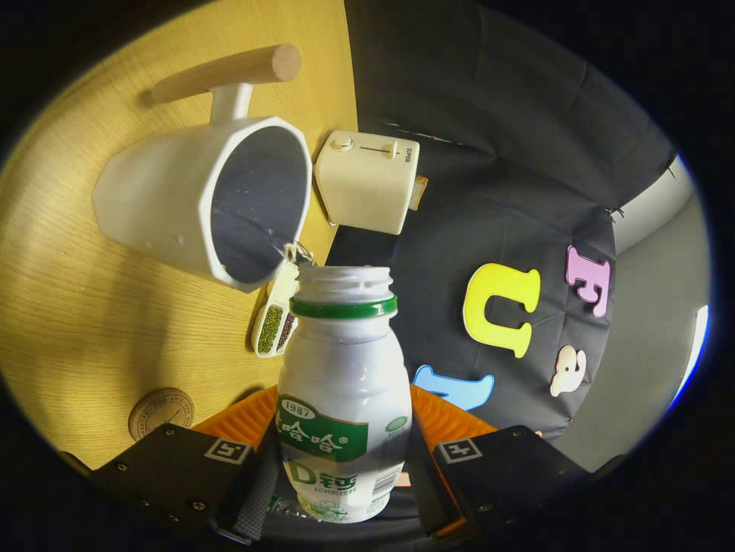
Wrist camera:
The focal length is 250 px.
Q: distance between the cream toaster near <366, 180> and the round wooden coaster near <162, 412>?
47 centimetres
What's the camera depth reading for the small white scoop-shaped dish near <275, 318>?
39 centimetres
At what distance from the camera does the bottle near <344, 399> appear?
8 centimetres
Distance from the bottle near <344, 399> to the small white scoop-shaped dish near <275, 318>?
34 centimetres
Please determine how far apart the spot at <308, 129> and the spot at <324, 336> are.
40 centimetres
